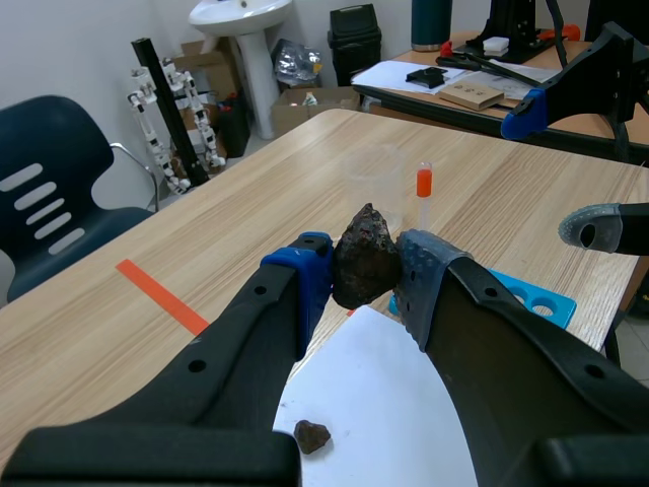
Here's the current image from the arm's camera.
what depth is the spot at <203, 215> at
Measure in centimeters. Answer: The spot at <203, 215> sits about 60.5 centimeters away.
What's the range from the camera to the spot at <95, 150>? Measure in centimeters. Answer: Approximately 112.7 centimeters.
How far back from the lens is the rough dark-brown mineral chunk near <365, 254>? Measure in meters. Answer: 0.142 meters from the camera.
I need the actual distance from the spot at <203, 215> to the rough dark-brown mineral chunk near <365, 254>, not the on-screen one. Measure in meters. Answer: Best guess: 0.509 meters.
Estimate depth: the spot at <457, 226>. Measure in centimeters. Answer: 50.4 centimeters.
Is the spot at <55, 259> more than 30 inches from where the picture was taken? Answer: Yes
